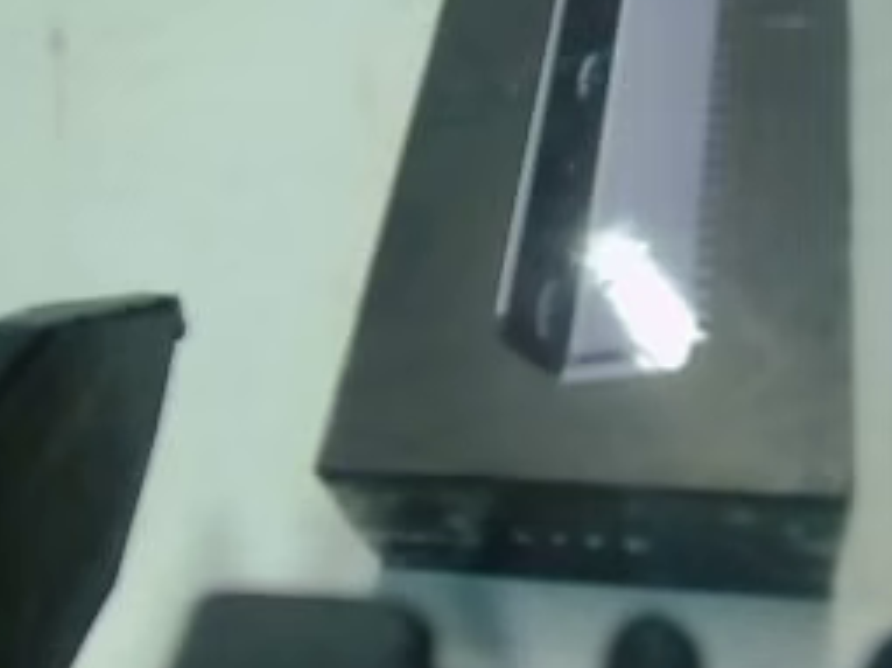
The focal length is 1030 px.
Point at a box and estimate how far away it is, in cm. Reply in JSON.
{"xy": [603, 347], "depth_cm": 10.2}
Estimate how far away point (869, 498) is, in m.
0.117
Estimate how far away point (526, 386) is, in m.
0.101
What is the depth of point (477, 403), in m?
0.100
